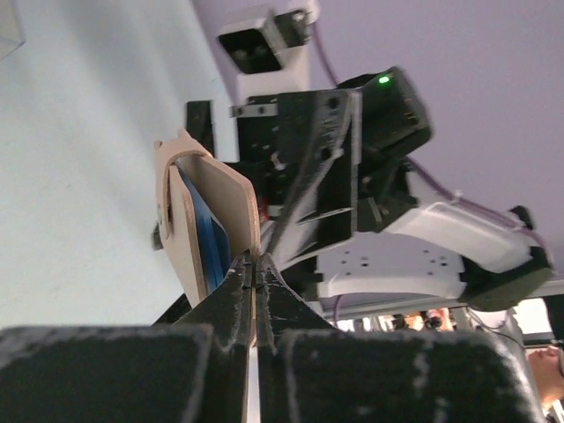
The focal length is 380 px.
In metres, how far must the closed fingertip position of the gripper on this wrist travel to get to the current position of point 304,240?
0.095

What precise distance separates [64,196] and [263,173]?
225 millimetres

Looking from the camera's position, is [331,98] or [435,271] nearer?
[331,98]

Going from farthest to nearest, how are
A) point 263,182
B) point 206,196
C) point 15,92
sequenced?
point 15,92
point 263,182
point 206,196

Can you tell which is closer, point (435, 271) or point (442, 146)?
point (435, 271)

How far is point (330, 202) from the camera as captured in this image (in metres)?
0.259

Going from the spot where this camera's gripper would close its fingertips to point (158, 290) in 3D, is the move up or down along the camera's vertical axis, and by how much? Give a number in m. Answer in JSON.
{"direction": "down", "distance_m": 0.080}

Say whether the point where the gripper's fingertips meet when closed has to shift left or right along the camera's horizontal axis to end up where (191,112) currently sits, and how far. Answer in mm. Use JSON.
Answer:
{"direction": "left", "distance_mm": 62}

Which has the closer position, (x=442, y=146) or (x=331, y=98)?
(x=331, y=98)

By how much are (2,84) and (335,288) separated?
45.2cm

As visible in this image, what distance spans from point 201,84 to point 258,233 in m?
0.621

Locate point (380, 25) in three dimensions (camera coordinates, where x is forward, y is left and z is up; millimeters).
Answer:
(701, -178, 339)

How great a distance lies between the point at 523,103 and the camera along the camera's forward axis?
0.691m

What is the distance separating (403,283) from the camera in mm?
522

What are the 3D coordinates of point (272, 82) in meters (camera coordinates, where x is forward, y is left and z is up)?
(0.289, 0.008, 0.098)

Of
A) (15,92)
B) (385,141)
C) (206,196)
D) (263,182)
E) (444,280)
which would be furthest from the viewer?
(444,280)

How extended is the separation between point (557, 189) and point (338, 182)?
2.203 feet

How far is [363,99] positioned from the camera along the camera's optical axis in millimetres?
317

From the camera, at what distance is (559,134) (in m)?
0.695

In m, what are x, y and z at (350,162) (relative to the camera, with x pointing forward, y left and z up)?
(0.250, -0.044, 0.032)

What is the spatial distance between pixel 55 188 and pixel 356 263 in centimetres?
38.6

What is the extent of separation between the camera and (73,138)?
40.6 cm

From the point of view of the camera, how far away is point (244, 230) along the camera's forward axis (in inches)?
5.44

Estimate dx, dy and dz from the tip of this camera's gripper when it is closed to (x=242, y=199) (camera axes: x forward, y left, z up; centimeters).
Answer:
(-1.2, 0.4, 2.4)

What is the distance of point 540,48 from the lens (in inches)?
25.77

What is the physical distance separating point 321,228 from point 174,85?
46.1cm

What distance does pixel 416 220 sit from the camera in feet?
1.348
